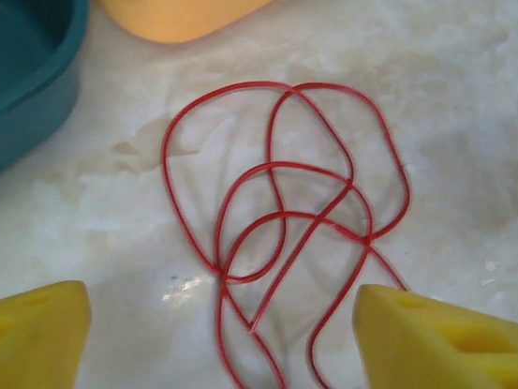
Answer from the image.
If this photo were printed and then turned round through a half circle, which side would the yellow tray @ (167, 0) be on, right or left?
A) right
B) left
A
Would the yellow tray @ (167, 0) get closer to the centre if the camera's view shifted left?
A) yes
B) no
A
